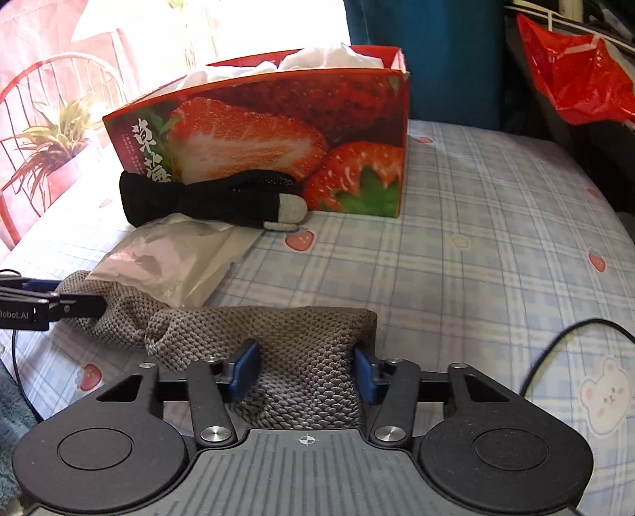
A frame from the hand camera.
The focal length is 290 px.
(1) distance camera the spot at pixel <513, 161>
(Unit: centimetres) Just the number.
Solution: 30.9
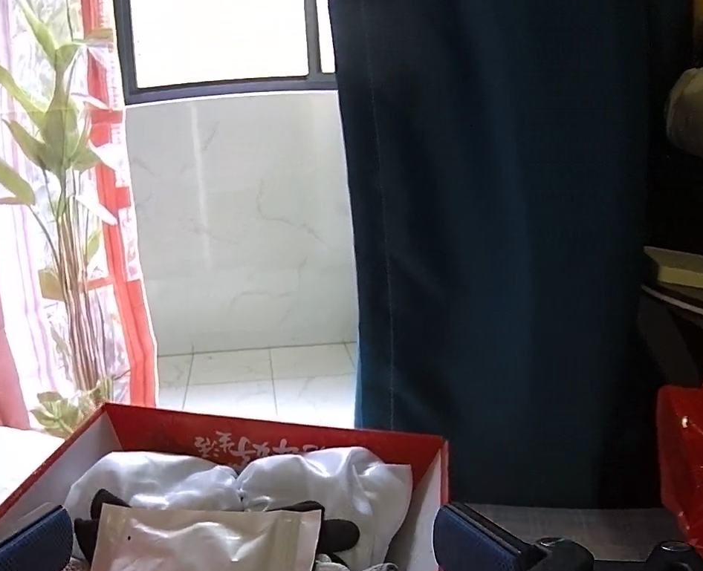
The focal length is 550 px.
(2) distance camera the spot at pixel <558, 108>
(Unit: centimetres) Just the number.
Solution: 41.6
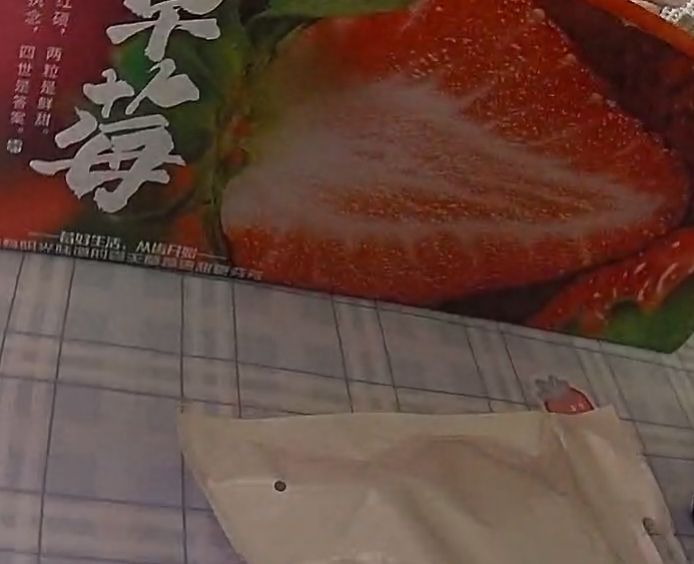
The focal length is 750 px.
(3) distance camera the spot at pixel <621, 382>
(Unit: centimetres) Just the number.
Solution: 28.9
